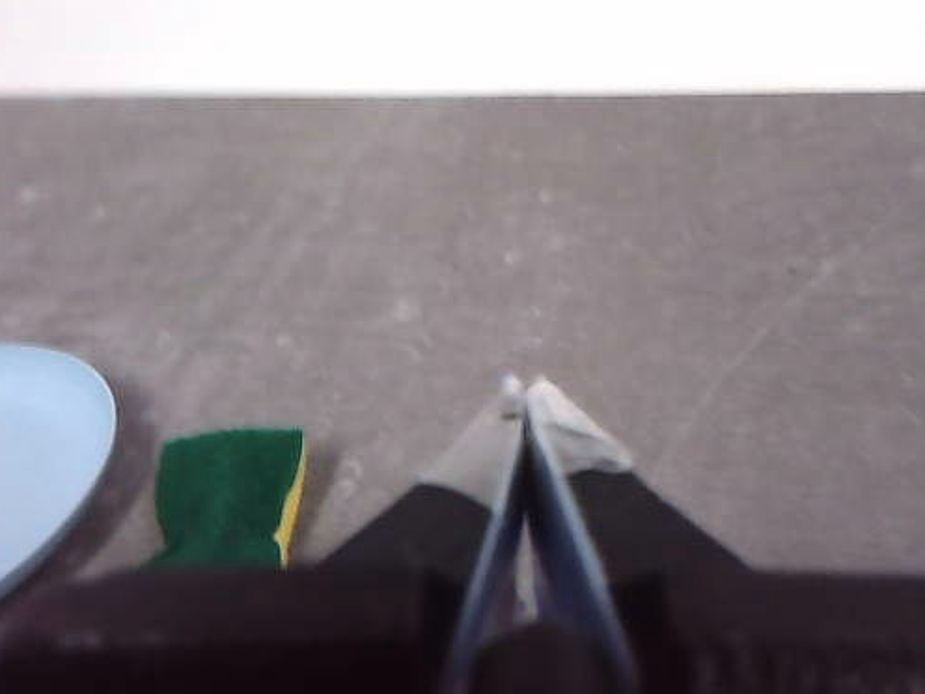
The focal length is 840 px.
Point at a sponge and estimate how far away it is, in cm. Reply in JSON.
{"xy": [228, 484], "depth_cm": 38.0}
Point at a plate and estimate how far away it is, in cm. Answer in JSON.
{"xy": [13, 418], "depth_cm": 45.8}
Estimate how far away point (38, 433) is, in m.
0.45
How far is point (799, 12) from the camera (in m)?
0.75
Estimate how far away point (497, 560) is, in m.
0.10
